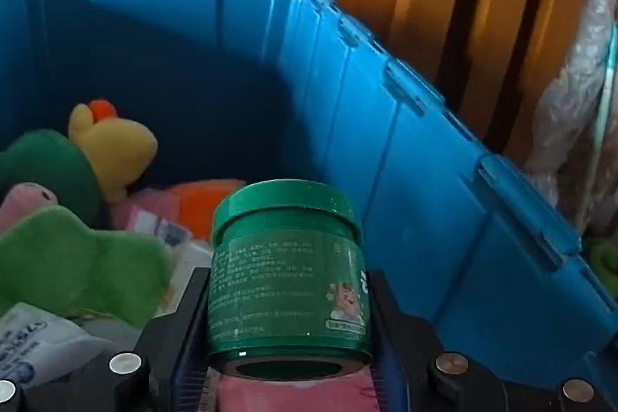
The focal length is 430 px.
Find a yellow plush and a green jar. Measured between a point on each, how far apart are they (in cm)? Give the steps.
Yellow plush: pixel (120, 148), depth ~ 43.8 cm
Green jar: pixel (288, 288), depth ~ 9.1 cm
Offset across the image ~ 18.6 cm
Depth offset = 43.8 - 9.1 = 34.7 cm
Distance = sqrt(offset across the image**2 + depth offset**2) = sqrt(18.6**2 + 34.7**2) = 39.4 cm
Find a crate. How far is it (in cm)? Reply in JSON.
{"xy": [249, 85], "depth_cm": 56.9}
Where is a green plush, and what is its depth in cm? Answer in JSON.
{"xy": [42, 158], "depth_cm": 39.0}
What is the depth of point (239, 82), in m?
0.565
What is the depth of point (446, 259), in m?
0.190
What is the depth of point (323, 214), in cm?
10.4
